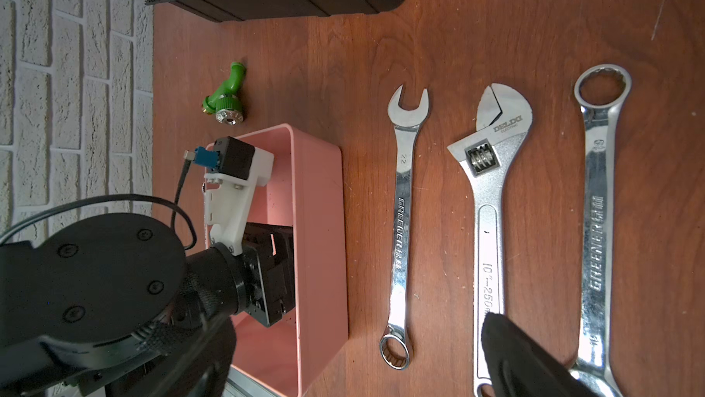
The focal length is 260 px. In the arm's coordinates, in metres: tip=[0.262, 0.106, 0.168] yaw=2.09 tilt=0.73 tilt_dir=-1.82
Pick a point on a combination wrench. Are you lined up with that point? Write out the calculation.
Combination wrench: pixel (400, 227)
Spot straight below the gripper: (462, 250)
Gap right in the image: about -0.057 m
Gap up in the image: about 0.014 m
Image right, in the arm's axes = (cos(yaw), sin(yaw)) = (cos(2.09), sin(2.09)) = (-0.496, 0.868)
Image up, in the arm's axes = (-sin(yaw), cos(yaw)) = (-0.868, -0.496)
Move = gap right * image right + gap up * image up = -0.057 * (-0.496, 0.868) + 0.014 * (-0.868, -0.496) = (0.016, -0.056) m
Target = tip + move = (0.262, 0.106) + (0.016, -0.056) = (0.278, 0.050) m
Distance to move = sqrt(0.016^2 + (-0.056)^2) = 0.058 m
Lined up (within 0.02 m)? 0.058 >= 0.02, so no
